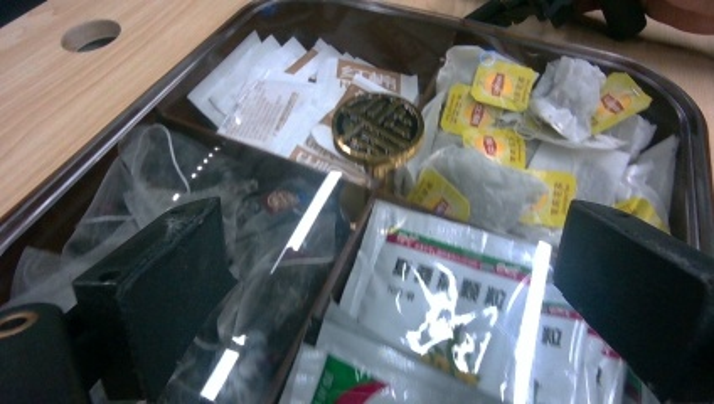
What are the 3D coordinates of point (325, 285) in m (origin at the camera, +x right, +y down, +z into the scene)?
(-0.011, 0.031, 0.135)

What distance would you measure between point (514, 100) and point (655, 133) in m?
0.071

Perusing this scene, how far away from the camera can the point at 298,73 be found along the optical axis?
0.762 feet

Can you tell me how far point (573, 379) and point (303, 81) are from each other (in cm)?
20.2

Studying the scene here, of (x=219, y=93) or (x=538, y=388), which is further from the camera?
(x=219, y=93)

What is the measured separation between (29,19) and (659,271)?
0.480 m

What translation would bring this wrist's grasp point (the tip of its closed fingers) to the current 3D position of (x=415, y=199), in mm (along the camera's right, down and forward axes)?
(19, -8, 66)

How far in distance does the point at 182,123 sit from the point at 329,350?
131mm

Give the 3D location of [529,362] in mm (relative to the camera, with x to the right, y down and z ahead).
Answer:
(59, 55, 123)

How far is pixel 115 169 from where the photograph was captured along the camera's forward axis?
16.4 centimetres

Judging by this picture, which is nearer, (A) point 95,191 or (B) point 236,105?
(A) point 95,191

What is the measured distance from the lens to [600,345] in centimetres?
13.3

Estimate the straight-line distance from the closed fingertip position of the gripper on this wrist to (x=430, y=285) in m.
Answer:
0.039

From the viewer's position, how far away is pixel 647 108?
18.4 cm

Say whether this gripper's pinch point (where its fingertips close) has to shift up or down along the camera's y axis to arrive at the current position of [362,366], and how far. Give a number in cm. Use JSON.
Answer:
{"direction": "down", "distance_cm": 4.7}

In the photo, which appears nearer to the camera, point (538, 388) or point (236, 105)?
point (538, 388)

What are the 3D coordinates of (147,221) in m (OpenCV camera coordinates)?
(-0.090, 0.009, 0.158)

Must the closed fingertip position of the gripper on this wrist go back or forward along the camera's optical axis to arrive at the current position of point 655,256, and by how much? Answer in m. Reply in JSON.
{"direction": "back", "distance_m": 0.048}

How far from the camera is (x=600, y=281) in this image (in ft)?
0.251

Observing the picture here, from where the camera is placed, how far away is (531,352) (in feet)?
0.406

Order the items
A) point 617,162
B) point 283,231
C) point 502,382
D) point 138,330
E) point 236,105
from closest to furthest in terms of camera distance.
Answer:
point 138,330 < point 502,382 < point 283,231 < point 617,162 < point 236,105

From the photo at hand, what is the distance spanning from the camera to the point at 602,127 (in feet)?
0.602

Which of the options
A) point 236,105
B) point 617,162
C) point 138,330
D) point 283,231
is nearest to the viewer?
point 138,330

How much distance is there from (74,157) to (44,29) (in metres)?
0.264

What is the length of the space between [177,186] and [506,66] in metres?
0.185

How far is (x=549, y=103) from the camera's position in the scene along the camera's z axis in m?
0.183

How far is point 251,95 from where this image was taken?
217 mm
